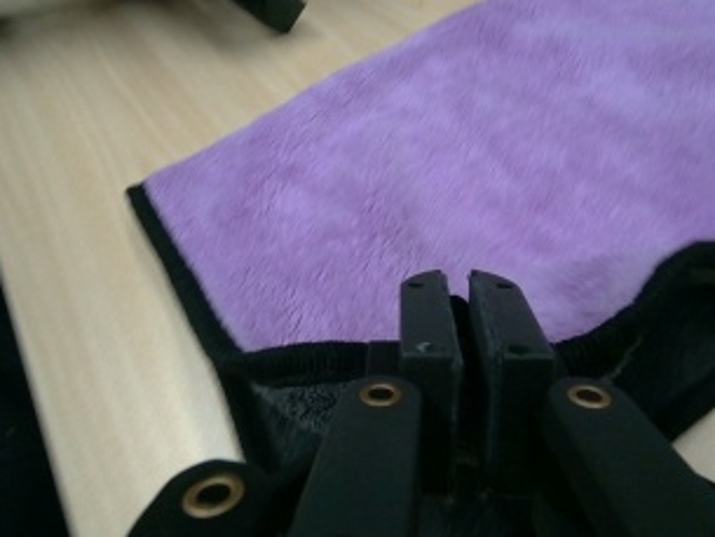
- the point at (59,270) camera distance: 0.212 m.
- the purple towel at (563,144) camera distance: 0.190 m.
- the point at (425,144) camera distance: 0.202 m.
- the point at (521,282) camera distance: 0.158 m.
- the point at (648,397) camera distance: 0.115 m.
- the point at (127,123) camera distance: 0.262 m.
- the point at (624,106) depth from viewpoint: 0.196 m.
